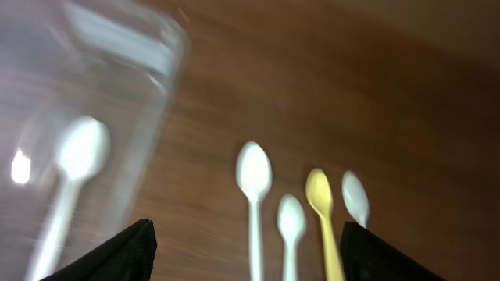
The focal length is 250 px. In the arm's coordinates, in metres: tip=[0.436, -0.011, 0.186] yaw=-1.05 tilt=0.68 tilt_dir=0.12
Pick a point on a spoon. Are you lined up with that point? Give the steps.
Spoon: pixel (82, 147)
Where the gripper would land if it went straight down: (193, 203)
Offset right in the image ≈ -0.112 m
Offset up in the image ≈ 0.055 m
Image right, in the arm's axes = (cos(yaw), sin(yaw)) = (cos(-1.05), sin(-1.05)) = (0.498, -0.867)
Image up, in the arm's axes = (-sin(yaw), cos(yaw)) = (0.867, 0.498)
Move = offset right × image right + offset up × image up = -0.112 × (0.498, -0.867) + 0.055 × (0.867, 0.498) = (-0.008, 0.124) m
New position = tip + move = (0.436, -0.011) + (-0.008, 0.124) = (0.428, 0.113) m
Distance to move = √((-0.008)² + 0.124²) = 0.124 m
Lined up (within 0.02 m)? 0.124 ≥ 0.02, so no
